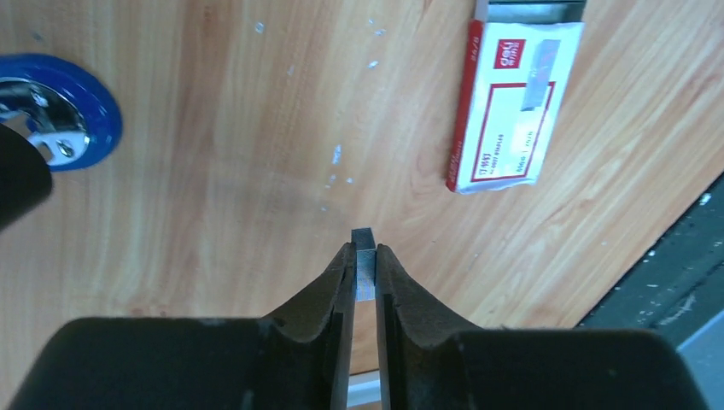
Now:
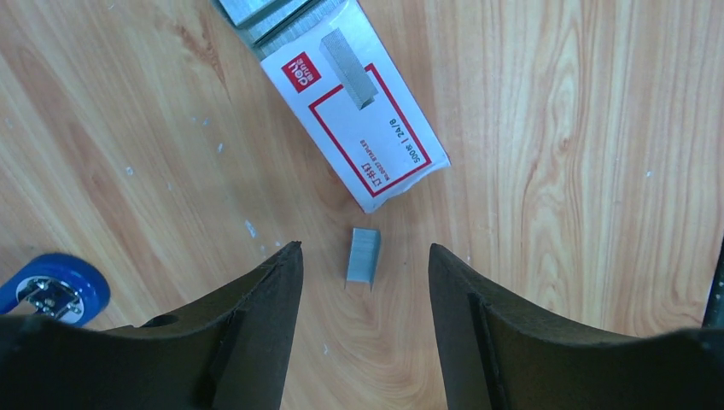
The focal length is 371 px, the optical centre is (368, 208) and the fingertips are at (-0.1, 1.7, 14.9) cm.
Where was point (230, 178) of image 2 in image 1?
[358, 98]
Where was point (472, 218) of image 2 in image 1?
[501, 227]
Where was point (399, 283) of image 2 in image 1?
[417, 255]
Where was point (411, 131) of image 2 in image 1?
[534, 147]
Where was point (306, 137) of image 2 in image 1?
[460, 105]
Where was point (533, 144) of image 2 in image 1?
[570, 193]
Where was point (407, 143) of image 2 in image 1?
[524, 155]
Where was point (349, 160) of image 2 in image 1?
[480, 144]
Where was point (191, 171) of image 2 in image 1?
[327, 68]
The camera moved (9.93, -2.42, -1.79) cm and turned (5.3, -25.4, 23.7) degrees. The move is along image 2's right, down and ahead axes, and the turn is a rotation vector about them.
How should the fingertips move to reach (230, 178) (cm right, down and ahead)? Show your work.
In image 1: (358, 98)
Lens distortion: small
Without the rotation = (358, 98) rotated by (-5.3, 25.4, -23.7) degrees = (485, 107)
Disparity in x = 485 - 230 = 255 px
Pixels from centre = 485 - 368 = 117 px
Depth = (focal length * move right - pixels from centre * move ahead) / disparity = (371 * 9.93 - 117 * (-1.79)) / 255 = (3684.03 - (-209.43)) / 255 = 3893.46 / 255 = 15.3 cm
Right of the camera = (x - centre x) * depth / focal length = (230 - 368) * 15.3 / 371 = -5.7 cm
Down from the camera = (y - centre y) * depth / focal length = (178 - 208) * 15.3 / 371 = -1.2 cm
Offset = (right, down, depth) - fingertips = (-5.7, -1.2, 15.3) - (-0.1, 1.7, 14.9) = (-5.6, -2.9, 0.4) cm
Between the fingers? no
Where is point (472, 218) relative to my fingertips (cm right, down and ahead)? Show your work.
In image 1: (501, 227)
Lens distortion: small
Without the rotation = (501, 227) rotated by (-5.3, 25.4, -23.7) degrees = (738, 158)
Disparity in x = 738 - 472 = 266 px
Pixels from centre = 738 - 368 = 370 px
Depth = (focal length * move right - pixels from centre * move ahead) / disparity = (371 * 9.93 - 370 * (-1.79)) / 266 = (3684.03 - (-662.3)) / 266 = 4346.33 / 266 = 16.3 cm
Right of the camera = (x - centre x) * depth / focal length = (472 - 368) * 16.3 / 371 = 4.6 cm
Down from the camera = (y - centre y) * depth / focal length = (218 - 208) * 16.3 / 371 = 0.4 cm
Offset = (right, down, depth) - fingertips = (4.6, 0.4, 16.3) - (-0.1, 1.7, 14.9) = (4.7, -1.3, 1.4) cm
Between the fingers? no
